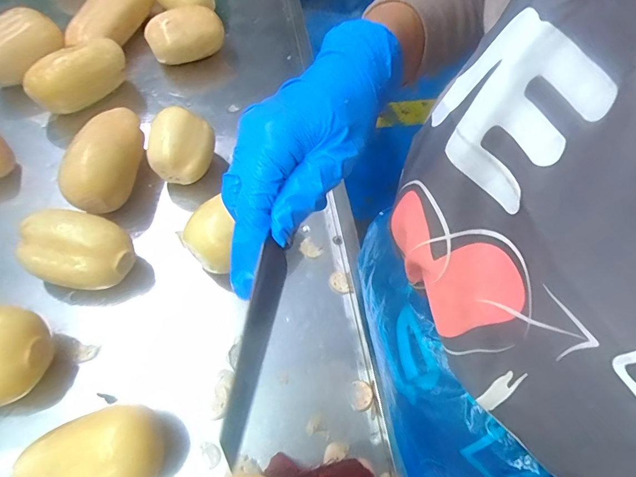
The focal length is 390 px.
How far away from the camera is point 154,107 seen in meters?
0.551

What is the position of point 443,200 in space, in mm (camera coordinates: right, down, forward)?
(64, -19, 201)

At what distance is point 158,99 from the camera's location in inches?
21.93

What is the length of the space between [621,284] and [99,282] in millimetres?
410

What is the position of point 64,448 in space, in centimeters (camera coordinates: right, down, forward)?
(-18.9, 15.7, 29.4)

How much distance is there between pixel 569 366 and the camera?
0.165 m

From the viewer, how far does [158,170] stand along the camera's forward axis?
45.4 cm

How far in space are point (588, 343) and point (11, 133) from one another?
639 millimetres

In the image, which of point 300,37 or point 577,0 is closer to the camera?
point 577,0

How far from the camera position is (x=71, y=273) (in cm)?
37.6

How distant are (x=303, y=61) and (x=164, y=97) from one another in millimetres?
215

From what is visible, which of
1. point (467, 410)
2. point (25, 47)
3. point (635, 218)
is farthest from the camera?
point (25, 47)

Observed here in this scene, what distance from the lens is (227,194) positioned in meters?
0.235

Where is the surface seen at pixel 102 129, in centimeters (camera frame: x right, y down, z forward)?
(-23.5, -11.9, 43.0)

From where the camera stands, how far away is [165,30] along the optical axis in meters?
0.539

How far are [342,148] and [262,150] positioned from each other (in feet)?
0.146

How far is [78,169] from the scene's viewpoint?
0.405 m

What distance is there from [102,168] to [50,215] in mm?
70

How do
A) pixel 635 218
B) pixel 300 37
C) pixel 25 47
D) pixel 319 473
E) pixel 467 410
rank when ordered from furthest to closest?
pixel 300 37 > pixel 25 47 > pixel 319 473 > pixel 467 410 > pixel 635 218

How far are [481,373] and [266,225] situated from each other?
142 mm

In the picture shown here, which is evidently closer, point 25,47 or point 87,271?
point 87,271

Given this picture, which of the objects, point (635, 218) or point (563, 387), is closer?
point (635, 218)

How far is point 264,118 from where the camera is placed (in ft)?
0.730
